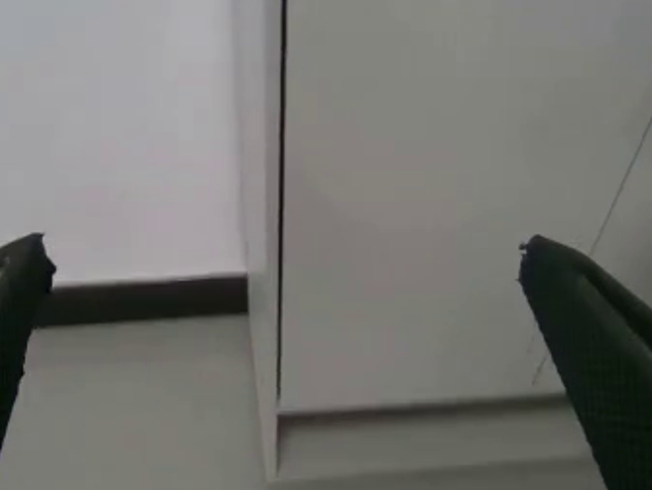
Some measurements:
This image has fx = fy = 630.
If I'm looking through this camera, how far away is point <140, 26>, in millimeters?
653 mm
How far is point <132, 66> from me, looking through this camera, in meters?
0.675 m
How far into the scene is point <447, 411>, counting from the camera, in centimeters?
80.1 cm
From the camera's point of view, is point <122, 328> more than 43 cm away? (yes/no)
yes
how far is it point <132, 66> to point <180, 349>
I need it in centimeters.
38.7 cm
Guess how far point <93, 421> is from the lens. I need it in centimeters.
75.9 cm
